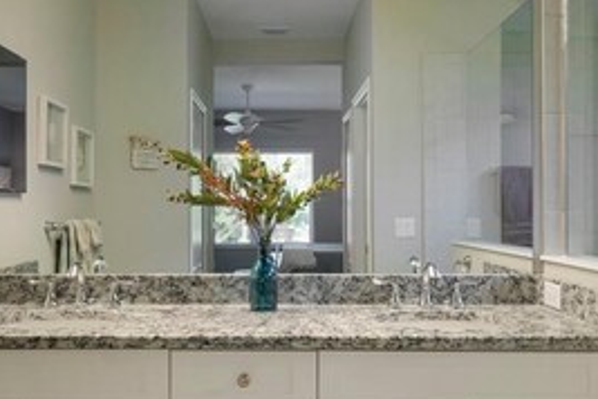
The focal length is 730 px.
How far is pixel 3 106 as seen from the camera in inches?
89.7

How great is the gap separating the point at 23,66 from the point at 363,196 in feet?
3.79

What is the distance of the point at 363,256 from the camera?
2.30 metres

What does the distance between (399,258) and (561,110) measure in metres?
0.69

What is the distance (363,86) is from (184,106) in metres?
0.58

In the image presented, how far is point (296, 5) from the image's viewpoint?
235 cm

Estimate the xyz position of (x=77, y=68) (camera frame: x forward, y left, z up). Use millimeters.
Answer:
(2340, 713, 418)

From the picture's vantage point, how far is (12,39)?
2301 mm

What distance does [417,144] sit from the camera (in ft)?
7.70

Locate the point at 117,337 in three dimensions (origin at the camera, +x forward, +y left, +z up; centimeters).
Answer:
(171, 43, -33)

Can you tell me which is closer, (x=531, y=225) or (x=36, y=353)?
(x=36, y=353)

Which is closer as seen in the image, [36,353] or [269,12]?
[36,353]

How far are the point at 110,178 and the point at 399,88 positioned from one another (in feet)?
3.17

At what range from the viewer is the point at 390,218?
2.31 m

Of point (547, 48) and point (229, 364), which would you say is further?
point (547, 48)

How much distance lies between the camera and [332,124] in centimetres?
231

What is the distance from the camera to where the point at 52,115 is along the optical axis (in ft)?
7.61

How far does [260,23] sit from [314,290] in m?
0.87

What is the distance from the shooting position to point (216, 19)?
7.73 feet

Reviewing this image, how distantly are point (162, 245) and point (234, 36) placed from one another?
0.70 meters

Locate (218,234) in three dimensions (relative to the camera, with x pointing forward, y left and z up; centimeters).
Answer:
(230, 26, -11)
